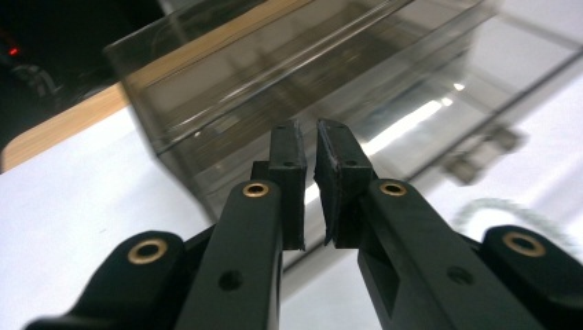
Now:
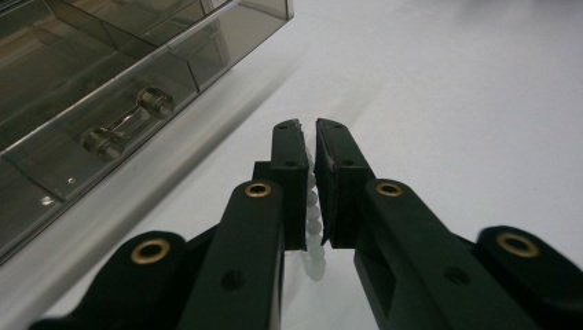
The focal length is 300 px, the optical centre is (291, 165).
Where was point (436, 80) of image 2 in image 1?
out of view
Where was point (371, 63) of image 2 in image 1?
out of view
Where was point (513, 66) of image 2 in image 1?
out of view
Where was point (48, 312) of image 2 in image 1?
[308, 271]
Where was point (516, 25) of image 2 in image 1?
out of view
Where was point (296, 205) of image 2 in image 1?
on the gripper
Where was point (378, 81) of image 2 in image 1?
out of view
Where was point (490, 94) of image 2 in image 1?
out of view
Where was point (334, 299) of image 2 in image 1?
out of view
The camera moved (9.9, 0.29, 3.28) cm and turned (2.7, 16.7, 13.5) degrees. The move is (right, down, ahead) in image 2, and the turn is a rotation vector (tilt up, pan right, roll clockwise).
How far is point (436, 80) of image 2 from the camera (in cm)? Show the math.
In image 1: out of view, so can't triangulate
Depth ≈ 22.9 cm
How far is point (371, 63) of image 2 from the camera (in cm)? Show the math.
In image 1: out of view, so can't triangulate
Depth ≈ 24.9 cm
